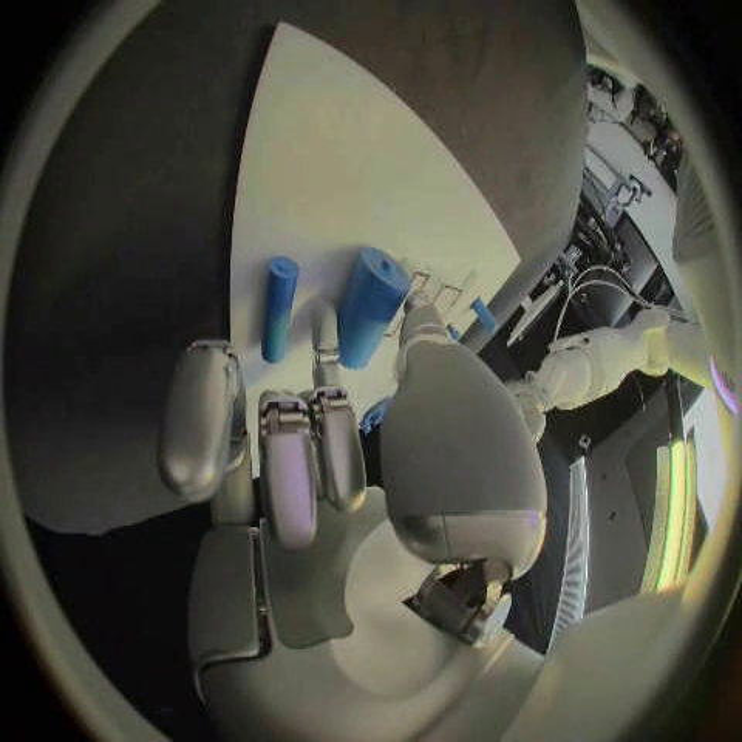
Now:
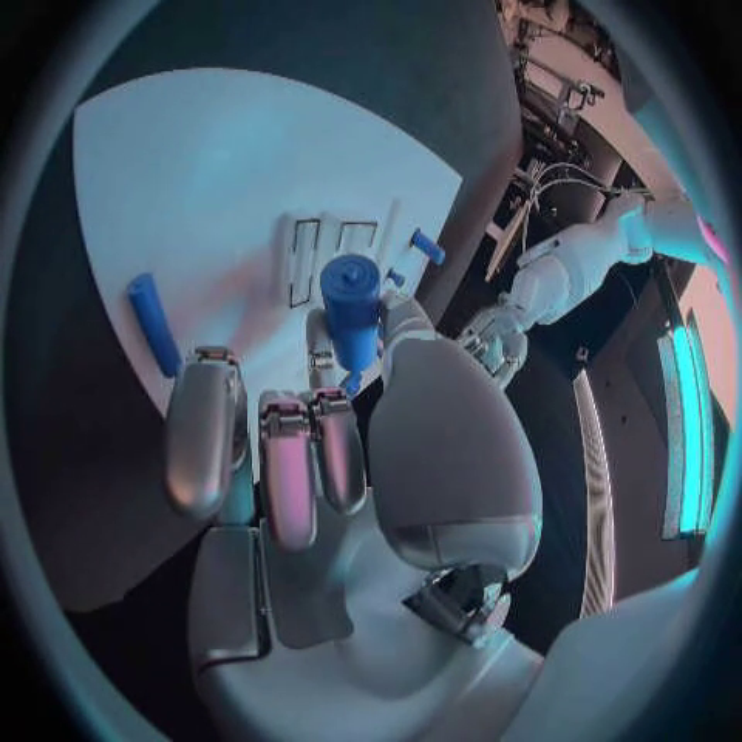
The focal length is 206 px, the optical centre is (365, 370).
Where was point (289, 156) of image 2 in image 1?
[427, 213]
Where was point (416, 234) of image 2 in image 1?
[477, 300]
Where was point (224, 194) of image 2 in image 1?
[376, 220]
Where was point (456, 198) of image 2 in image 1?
[511, 274]
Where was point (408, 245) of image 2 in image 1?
[469, 307]
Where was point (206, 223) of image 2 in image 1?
[353, 237]
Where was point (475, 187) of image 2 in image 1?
[526, 267]
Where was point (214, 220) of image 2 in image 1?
[359, 237]
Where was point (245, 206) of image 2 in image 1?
[384, 238]
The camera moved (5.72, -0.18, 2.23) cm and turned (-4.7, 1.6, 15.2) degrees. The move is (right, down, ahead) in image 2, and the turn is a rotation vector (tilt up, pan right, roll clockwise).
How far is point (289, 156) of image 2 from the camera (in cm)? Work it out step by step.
Same point in image 1: (427, 213)
Lens distortion: too large to triangulate
Estimated depth ≈ 9.0 cm
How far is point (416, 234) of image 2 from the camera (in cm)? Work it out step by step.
Same point in image 1: (477, 300)
Lens distortion: too large to triangulate
Estimated depth ≈ 22.3 cm
